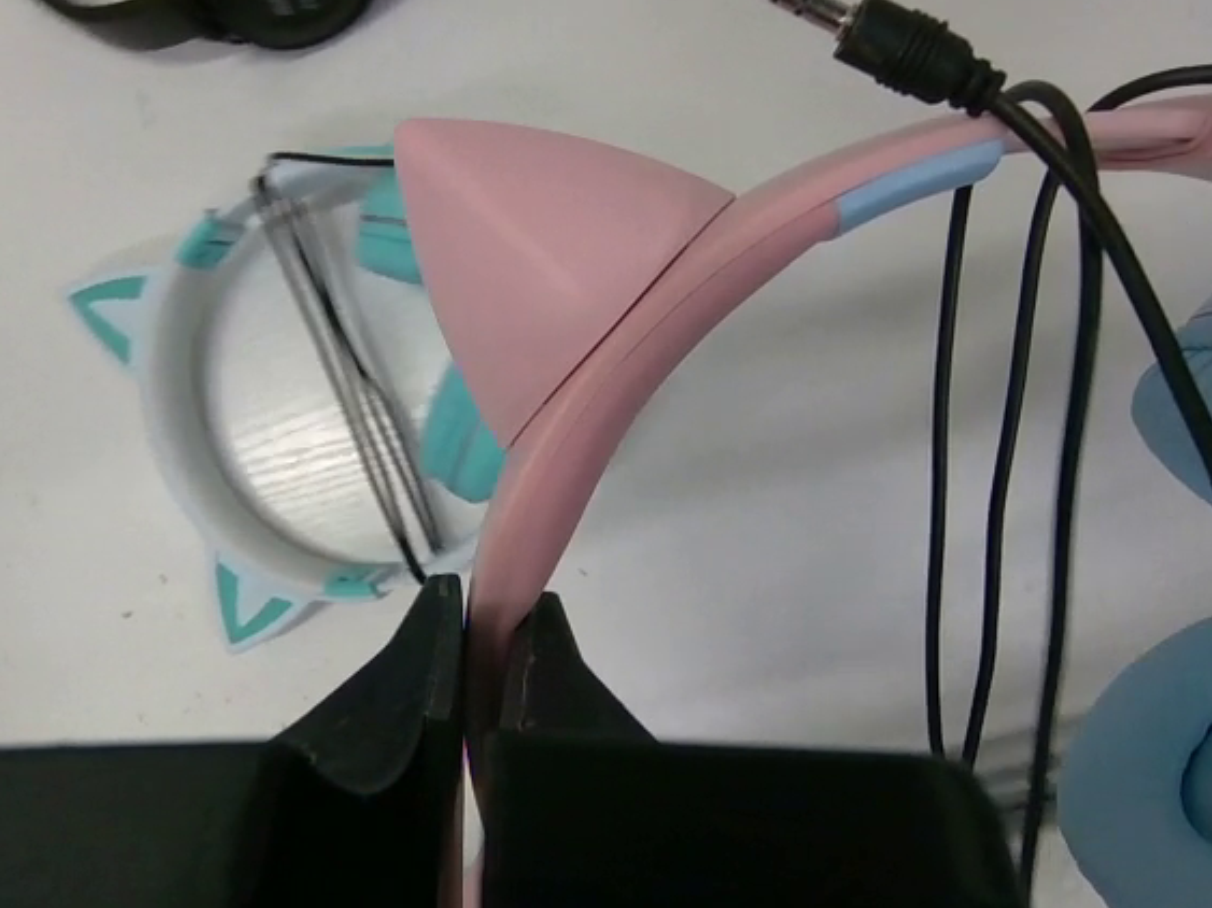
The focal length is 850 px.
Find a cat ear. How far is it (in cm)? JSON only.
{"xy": [257, 612], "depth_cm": 36.7}
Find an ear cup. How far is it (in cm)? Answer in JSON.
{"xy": [1142, 767], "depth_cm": 15.2}
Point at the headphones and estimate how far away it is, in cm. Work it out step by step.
Pixel: (285, 16)
Edges: (63, 16), (358, 16)
Apparent size = 358 - 63 = 295 px
Physical size ~ 11.5 cm
Distance = focal length * physical size / apparent size = 850 * 11.5 / 295 = 33.1 cm
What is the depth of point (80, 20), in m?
0.331
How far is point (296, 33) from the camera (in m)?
0.338
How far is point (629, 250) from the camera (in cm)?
11.2
